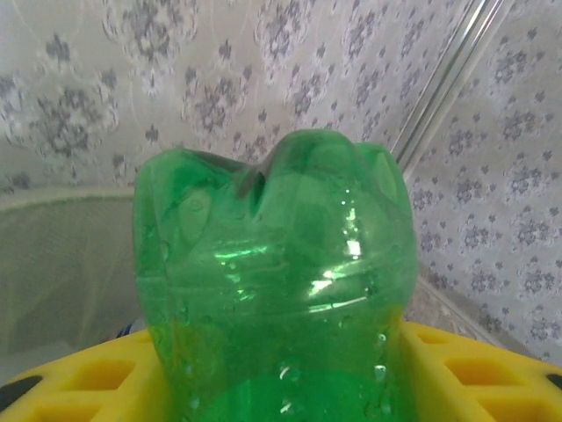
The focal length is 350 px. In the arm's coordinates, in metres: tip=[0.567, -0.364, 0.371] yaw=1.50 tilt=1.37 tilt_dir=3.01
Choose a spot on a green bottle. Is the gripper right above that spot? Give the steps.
Green bottle: at (276, 270)
Going straight down, the gripper lands at: (290, 341)
Error right in the picture ≈ -0.012 m
Error up in the picture ≈ -0.009 m, after correcting for the viewing angle (in raw pixels, the point is above the landing spot)
Picture right, in the arm's axes = (cos(yaw), sin(yaw)) = (cos(1.50), sin(1.50)) = (0.071, 0.997)
Picture up, in the arm's axes = (-sin(yaw), cos(yaw)) = (-0.997, 0.071)
Move = error right * picture right + error up * picture up = -0.012 * (0.071, 0.997) + (-0.009) * (-0.997, 0.071) = (0.008, -0.013) m
Goal = tip + move = (0.567, -0.364) + (0.008, -0.013) = (0.575, -0.377) m
Length of the move = sqrt(0.008^2 + (-0.013)^2) = 0.015 m
Lined up (within 0.02 m)? 0.015 < 0.02, so yes
